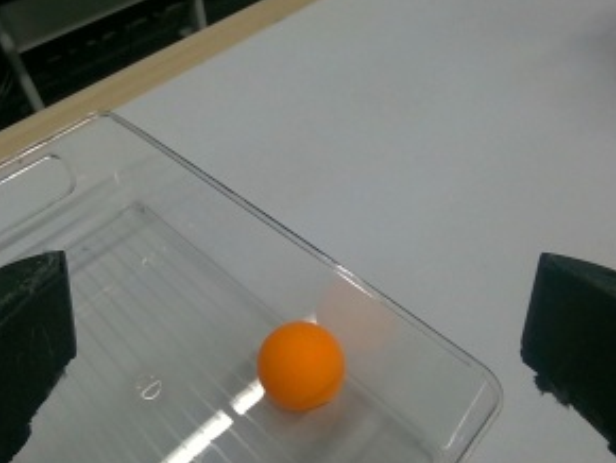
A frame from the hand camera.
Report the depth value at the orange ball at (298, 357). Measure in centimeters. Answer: 20.3 centimeters.
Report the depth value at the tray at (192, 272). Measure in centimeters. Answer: 29.1 centimeters.
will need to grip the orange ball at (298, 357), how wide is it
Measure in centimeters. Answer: 3.7 centimeters.
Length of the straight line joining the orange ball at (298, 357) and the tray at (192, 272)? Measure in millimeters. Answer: 111 millimeters.
